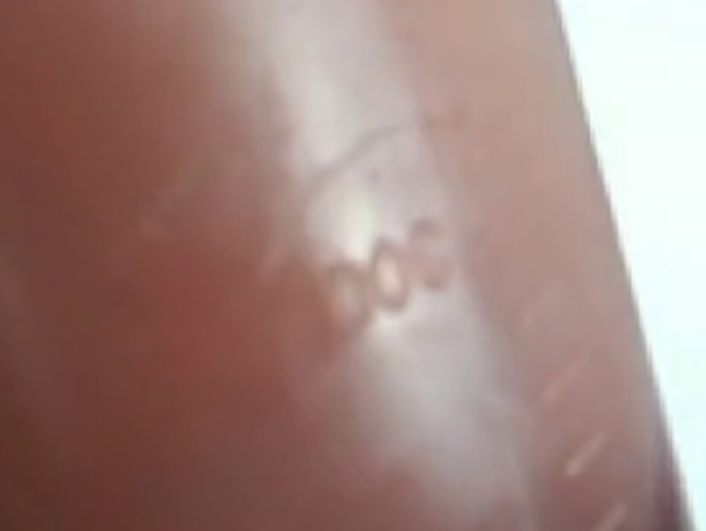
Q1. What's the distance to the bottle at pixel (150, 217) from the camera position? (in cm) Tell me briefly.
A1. Roughly 8.1 cm from the viewpoint.

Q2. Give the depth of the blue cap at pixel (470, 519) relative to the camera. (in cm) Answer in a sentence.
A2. This photo doesn't show any blue cap.

